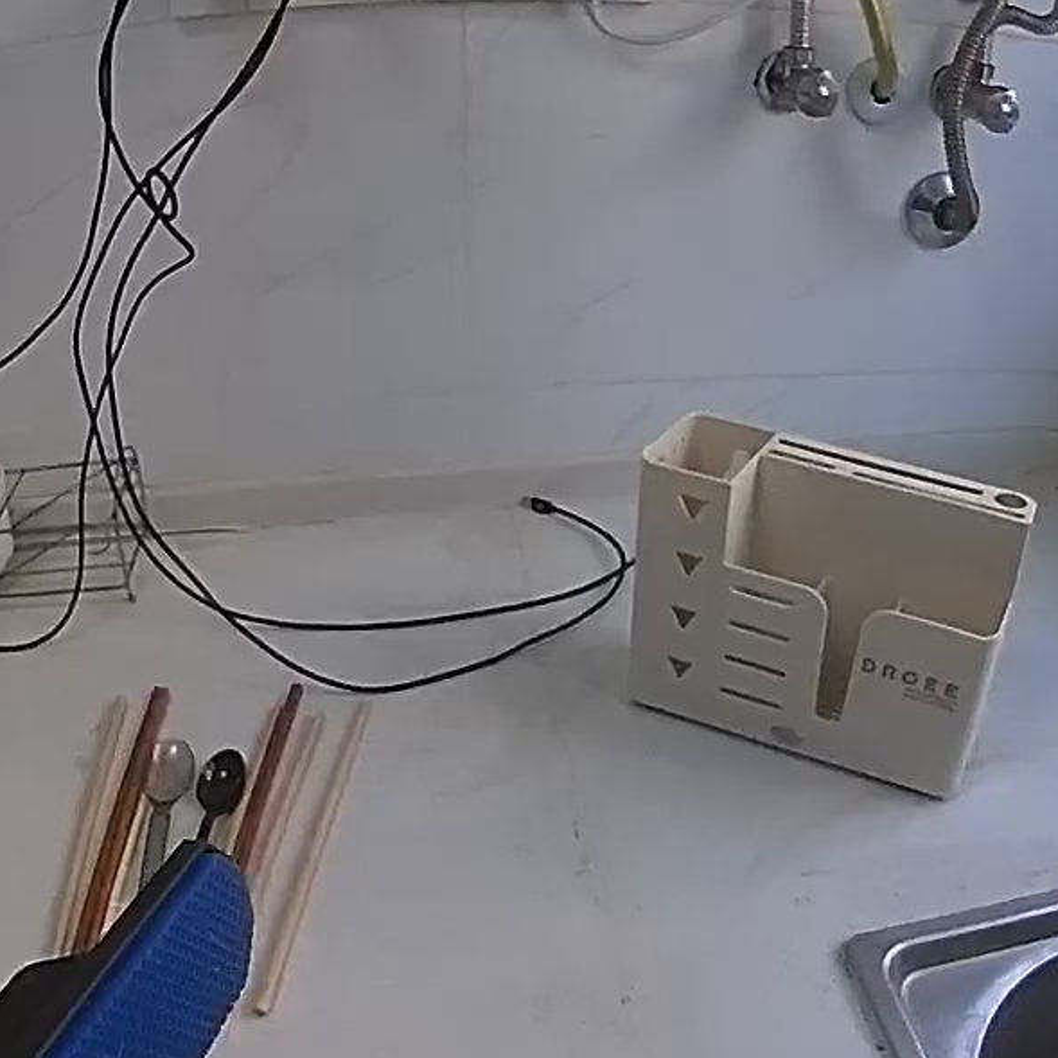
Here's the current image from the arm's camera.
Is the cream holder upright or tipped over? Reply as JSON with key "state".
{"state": "upright"}
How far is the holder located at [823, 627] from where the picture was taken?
601 millimetres
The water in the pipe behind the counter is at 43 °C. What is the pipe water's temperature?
The water in the pipe is at 43 °C.
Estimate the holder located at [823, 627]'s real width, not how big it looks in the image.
208 millimetres
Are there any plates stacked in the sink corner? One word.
No
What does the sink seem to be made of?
The sink seems to be made of stainless steel.
